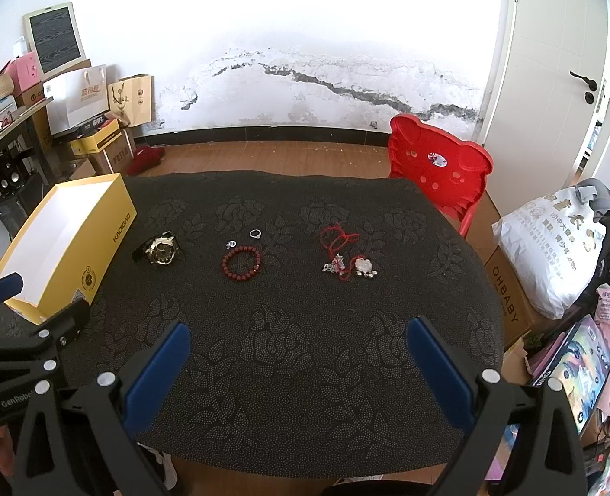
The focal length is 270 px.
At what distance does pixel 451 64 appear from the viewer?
3.913 feet

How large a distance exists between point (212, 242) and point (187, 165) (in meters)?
1.30

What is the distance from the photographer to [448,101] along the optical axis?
138.7 cm

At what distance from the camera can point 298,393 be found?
0.29 metres

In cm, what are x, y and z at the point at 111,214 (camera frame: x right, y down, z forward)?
(-36.4, -6.3, 40.2)

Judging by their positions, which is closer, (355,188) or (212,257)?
(212,257)

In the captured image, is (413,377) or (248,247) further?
(248,247)

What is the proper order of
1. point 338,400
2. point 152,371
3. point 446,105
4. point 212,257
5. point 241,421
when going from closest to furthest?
point 152,371
point 241,421
point 338,400
point 212,257
point 446,105

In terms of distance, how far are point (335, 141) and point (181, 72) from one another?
44.99 inches

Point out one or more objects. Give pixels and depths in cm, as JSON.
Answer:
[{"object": "cardboard carton", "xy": [505, 294], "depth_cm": 73.6}, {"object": "yellow box", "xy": [121, 227], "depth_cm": 43.7}]

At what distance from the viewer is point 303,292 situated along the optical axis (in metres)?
0.39

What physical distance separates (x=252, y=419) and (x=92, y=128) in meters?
1.64

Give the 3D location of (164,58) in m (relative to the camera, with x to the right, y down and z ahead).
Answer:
(-0.894, -1.221, 1.200)

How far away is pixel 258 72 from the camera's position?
4.403 ft

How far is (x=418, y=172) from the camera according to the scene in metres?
0.75

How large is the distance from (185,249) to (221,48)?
145.9cm

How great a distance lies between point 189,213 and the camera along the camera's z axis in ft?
1.64

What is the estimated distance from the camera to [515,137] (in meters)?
1.07
